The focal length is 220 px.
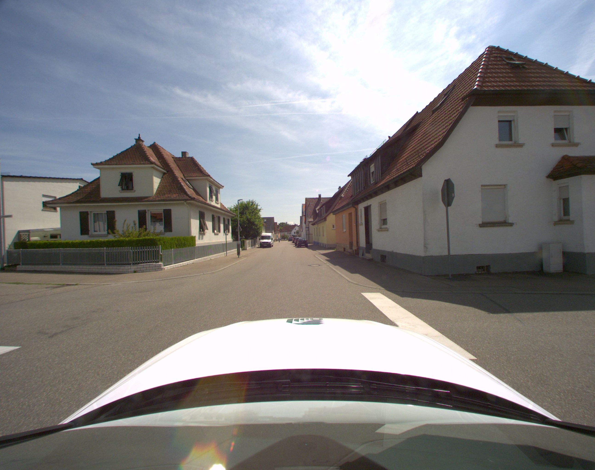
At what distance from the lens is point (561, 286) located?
590 cm

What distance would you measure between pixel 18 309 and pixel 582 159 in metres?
17.1

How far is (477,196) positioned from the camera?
7947 mm

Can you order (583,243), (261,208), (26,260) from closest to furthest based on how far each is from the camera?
(583,243) < (26,260) < (261,208)

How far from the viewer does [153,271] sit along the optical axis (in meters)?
11.0

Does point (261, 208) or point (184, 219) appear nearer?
point (184, 219)

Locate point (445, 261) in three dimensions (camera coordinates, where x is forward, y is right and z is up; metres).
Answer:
(7.81, 5.06, -0.95)

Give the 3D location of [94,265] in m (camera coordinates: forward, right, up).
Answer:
(11.60, -10.82, -1.63)

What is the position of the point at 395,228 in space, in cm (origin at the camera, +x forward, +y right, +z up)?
(993, 418, 24)

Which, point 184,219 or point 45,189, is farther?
point 45,189

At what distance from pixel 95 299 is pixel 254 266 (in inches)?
268

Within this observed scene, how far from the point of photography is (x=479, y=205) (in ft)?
26.1

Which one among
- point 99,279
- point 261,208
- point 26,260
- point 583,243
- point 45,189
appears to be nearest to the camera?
point 583,243

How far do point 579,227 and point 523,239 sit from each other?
4.72ft

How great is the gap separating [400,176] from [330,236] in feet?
64.8

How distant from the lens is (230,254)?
74.7 feet

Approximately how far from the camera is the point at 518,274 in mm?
7579

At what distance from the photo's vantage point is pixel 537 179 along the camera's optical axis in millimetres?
8095

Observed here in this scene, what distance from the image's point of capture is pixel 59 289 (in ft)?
25.2

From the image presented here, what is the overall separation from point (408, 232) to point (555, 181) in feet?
17.4

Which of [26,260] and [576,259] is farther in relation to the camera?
[26,260]

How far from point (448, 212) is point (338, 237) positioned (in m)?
13.3

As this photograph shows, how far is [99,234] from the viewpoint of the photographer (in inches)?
634
